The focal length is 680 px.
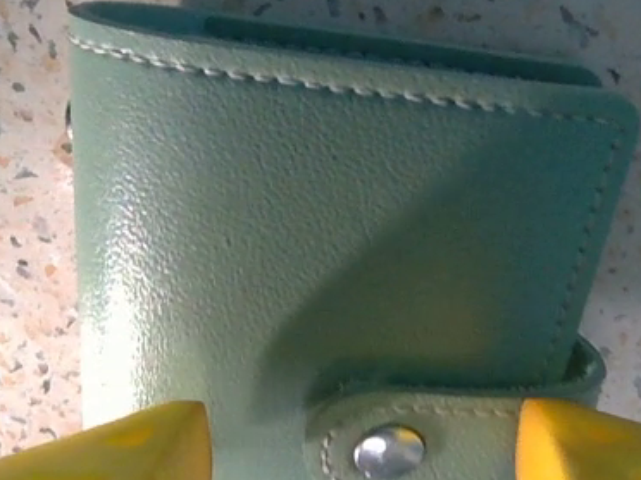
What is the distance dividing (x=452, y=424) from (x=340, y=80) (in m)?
0.049

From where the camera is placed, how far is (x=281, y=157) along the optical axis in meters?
0.082

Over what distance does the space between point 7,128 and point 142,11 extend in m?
0.037

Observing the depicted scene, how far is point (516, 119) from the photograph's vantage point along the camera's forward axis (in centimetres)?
7.9

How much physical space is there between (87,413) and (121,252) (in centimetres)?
3.4

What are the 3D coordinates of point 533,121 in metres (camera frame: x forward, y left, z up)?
(0.079, -0.026, 0.014)

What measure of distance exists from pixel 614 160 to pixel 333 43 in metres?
0.040

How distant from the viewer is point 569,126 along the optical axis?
0.079 meters

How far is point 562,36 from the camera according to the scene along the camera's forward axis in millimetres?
93

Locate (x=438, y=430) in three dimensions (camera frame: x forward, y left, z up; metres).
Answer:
(0.093, -0.016, -0.026)

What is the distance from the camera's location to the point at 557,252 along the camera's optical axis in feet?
0.284

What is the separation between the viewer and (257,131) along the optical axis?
0.081 meters

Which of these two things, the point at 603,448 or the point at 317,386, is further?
the point at 317,386

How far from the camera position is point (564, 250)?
8.7 centimetres

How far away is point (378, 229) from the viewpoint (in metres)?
0.085

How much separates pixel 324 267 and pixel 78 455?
0.035 meters

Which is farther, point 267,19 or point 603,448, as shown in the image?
point 267,19

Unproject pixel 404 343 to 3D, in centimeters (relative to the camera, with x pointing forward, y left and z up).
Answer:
(9.1, -1.1, -1.4)

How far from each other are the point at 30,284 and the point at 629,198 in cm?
10.3

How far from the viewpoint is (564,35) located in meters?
0.093

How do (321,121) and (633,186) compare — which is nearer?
(321,121)
